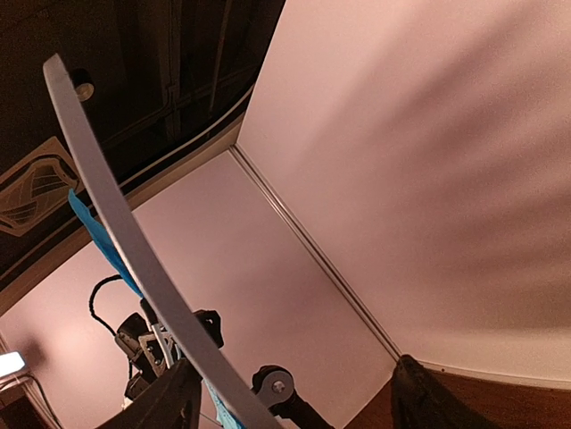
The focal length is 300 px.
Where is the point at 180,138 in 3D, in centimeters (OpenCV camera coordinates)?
(-125.9, -85.4, 326.7)

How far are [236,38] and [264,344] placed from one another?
3101 mm

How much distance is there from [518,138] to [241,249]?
767 millimetres

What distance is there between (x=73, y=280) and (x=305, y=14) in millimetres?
895

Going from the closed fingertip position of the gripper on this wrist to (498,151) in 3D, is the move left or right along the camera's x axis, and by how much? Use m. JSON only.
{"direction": "right", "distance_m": 0.280}

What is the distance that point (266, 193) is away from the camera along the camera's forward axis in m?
0.967

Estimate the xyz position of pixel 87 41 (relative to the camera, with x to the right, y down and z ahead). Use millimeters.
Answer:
(-1496, -1262, 1644)

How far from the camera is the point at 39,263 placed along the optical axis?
7.159ft

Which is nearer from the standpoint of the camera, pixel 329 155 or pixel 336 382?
pixel 329 155

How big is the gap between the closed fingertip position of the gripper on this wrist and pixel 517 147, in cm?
39.2

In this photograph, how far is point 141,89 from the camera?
266.9 centimetres

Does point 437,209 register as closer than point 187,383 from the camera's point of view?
No

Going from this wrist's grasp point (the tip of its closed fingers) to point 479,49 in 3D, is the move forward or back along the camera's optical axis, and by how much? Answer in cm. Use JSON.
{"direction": "forward", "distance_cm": 18.7}

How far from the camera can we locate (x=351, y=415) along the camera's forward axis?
0.840 metres

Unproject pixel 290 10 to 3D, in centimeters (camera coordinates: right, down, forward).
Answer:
(0.1, -36.6, 46.6)

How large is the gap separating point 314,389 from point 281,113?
2.645 feet

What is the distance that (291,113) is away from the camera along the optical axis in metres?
0.673

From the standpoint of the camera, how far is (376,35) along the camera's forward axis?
0.382 metres

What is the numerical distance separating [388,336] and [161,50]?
8.313 ft

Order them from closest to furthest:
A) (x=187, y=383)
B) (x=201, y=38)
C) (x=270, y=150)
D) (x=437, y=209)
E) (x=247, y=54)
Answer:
1. (x=187, y=383)
2. (x=437, y=209)
3. (x=270, y=150)
4. (x=201, y=38)
5. (x=247, y=54)

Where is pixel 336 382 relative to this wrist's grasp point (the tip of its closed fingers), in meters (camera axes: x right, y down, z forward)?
(0.149, 0.490, 0.772)

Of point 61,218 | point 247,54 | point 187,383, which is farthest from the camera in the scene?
point 247,54

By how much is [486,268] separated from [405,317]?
38.1 cm

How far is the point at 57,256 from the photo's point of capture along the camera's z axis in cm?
227.5

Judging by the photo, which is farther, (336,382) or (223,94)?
(223,94)

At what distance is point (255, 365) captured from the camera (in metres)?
0.811

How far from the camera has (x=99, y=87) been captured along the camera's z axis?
2.103 metres
